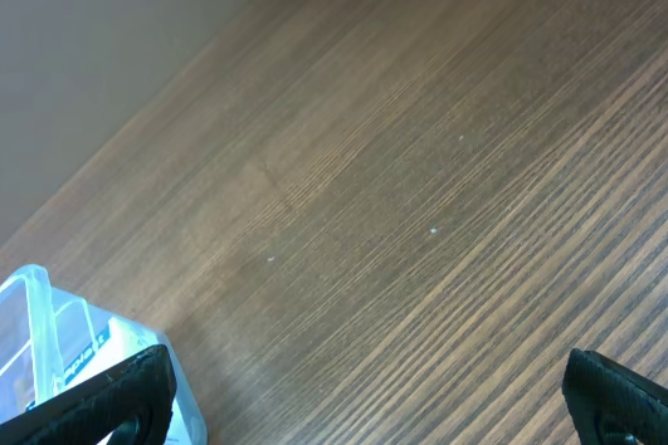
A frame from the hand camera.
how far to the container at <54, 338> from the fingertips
Something like 187 millimetres.
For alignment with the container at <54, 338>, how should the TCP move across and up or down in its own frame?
Move 157 millimetres left and 63 millimetres down.
